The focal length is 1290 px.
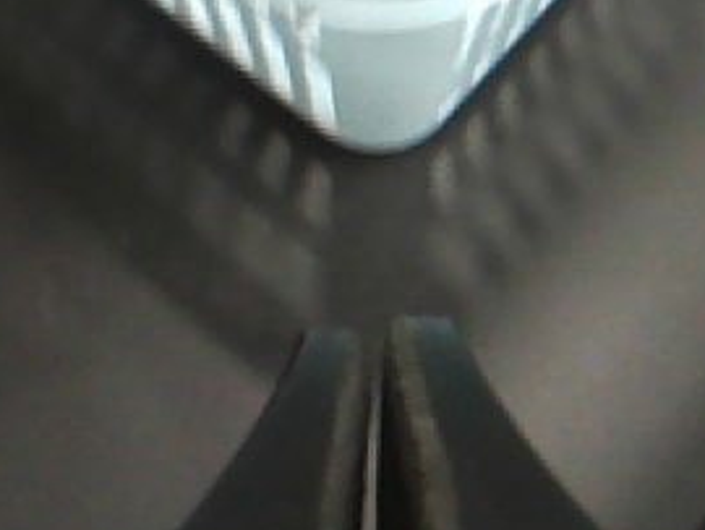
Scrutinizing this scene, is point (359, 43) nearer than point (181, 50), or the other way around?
point (359, 43)

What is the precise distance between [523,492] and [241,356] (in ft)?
0.95

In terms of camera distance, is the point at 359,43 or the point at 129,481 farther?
the point at 129,481

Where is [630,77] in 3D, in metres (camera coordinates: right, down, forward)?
(0.087, -0.059, 0.404)

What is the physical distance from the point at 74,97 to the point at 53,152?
20 mm

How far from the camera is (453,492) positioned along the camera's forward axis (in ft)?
0.29

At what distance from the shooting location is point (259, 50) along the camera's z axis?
1.206 feet

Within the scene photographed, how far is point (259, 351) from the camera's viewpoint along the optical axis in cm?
37.5

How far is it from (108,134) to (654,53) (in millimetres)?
173

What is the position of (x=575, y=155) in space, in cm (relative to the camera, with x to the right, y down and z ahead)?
(6.8, -3.3, 39.5)

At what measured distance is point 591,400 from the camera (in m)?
0.37

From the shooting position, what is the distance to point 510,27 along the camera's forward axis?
37.0cm

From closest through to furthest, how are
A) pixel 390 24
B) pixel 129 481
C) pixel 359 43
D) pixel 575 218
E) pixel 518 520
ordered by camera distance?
1. pixel 518 520
2. pixel 390 24
3. pixel 359 43
4. pixel 129 481
5. pixel 575 218

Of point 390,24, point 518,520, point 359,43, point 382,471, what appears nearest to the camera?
point 518,520

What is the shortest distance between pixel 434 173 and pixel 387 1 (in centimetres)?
13.4

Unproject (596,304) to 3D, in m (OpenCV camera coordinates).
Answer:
(0.070, 0.011, 0.379)

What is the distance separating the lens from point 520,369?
0.37 meters

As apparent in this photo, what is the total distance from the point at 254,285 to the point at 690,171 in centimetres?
13.6

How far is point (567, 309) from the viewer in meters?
0.38

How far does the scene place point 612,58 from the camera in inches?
15.99

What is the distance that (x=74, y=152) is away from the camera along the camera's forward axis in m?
0.40

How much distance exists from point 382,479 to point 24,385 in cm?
27.8

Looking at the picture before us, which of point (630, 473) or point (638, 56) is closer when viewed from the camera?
point (630, 473)
